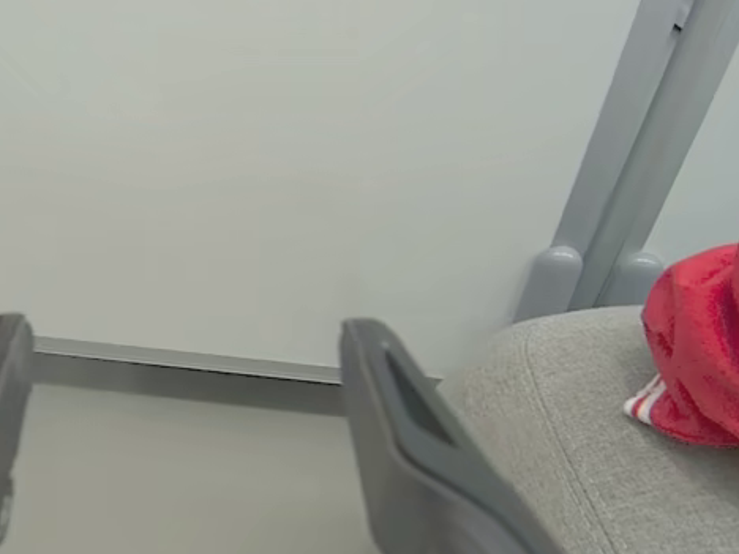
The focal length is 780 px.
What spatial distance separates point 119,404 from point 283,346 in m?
0.19

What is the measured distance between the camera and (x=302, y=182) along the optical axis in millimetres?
671

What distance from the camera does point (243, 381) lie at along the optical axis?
85.0cm

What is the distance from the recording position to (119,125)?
621 mm

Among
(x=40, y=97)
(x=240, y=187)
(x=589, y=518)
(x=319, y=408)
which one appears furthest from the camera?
(x=319, y=408)

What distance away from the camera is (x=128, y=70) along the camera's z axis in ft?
1.96

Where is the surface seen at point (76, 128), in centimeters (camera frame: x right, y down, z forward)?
(-24.2, -12.6, 61.7)

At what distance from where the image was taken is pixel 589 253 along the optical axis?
2.442ft

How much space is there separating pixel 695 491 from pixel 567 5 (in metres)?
0.41

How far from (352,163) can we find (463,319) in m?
0.19

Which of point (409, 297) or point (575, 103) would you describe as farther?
point (409, 297)

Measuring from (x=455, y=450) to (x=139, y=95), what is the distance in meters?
0.58

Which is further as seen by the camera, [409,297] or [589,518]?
[409,297]

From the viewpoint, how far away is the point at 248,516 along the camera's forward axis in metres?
0.70

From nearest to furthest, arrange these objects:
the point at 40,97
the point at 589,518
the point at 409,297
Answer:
the point at 589,518 < the point at 40,97 < the point at 409,297

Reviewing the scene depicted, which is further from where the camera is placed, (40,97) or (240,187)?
(240,187)

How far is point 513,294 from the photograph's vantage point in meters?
0.76

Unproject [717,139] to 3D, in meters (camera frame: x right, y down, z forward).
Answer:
(0.267, -0.109, 0.702)

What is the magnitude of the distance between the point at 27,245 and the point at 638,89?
52.5 cm

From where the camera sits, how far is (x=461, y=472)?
0.08 m

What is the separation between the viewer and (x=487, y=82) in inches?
25.57

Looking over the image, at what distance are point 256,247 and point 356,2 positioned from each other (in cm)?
22.4

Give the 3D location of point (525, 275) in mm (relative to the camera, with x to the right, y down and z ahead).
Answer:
(132, -1, 749)
